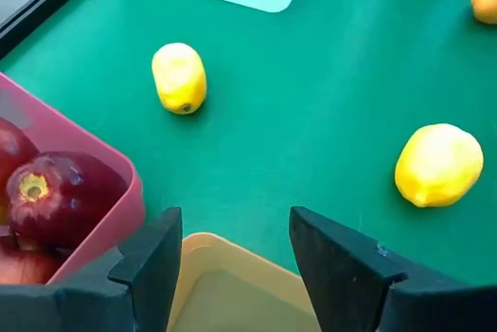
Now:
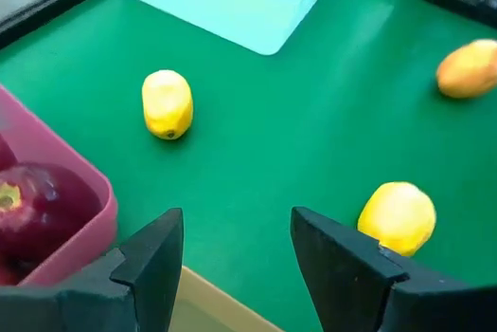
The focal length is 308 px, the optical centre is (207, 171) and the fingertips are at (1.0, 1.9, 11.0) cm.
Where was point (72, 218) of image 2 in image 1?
[99, 201]
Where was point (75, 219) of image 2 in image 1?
[102, 202]
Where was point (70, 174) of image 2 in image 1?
[92, 158]
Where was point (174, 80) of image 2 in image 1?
[183, 52]
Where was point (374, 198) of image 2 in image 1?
[409, 145]
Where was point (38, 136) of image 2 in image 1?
[57, 126]
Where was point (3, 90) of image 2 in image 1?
[18, 88]
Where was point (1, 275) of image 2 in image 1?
[41, 263]
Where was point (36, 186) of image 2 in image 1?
[60, 173]
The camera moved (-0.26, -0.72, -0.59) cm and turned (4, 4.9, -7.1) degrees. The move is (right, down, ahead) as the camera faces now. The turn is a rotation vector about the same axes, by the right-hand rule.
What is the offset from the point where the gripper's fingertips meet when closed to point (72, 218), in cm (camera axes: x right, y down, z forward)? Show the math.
In image 1: (99, 201)
Lens distortion: small
Without the rotation = (99, 201) rotated by (-4, -4.9, 7.1) degrees = (63, 208)
Parallax in y = 208 - 218 = -10 px
Pixels from centre = 208 - 171 = 37 px
Depth = (focal length * move down - pixels from centre * move ahead) / parallax = (308 * (-0.72) - 37 * (-0.59)) / (-10) = (-221.76 - (-21.83)) / (-10) = -199.93 / (-10) = 20.0 cm
Right of the camera = (x - centre x) * depth / focal length = (72 - 207) * 20.0 / 308 = -8.8 cm
Down from the camera = (y - centre y) * depth / focal length = (218 - 171) * 20.0 / 308 = 3.1 cm
Offset = (right, down, depth) - fingertips = (-8.8, 3.1, 20.0) - (1.0, 1.9, 11.0) = (-9.8, 1.2, 9.0) cm
Would the fingertips close on that exact spot? no
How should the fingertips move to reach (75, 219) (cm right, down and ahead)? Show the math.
In image 1: (102, 202)
Lens distortion: small
Without the rotation = (102, 202) rotated by (-4, -4.9, 7.1) degrees = (66, 210)
Parallax in x = 66 - 75 = -9 px, too small to triangulate
Depth ≈ 19.8 cm
Right of the camera = (x - centre x) * depth / focal length = (75 - 207) * 19.8 / 308 = -8.5 cm
Down from the camera = (y - centre y) * depth / focal length = (219 - 171) * 19.8 / 308 = 3.1 cm
Offset = (right, down, depth) - fingertips = (-8.5, 3.1, 19.8) - (1.0, 1.9, 11.0) = (-9.5, 1.2, 8.8) cm
Would the fingertips close on that exact spot? no
